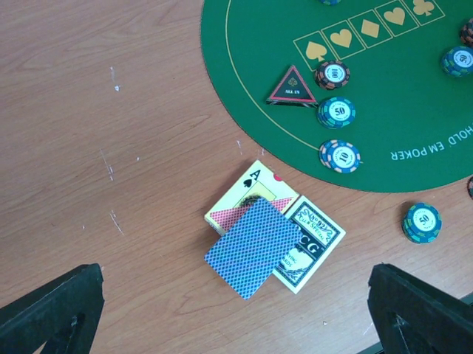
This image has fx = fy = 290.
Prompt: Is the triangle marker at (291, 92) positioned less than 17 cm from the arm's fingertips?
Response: No

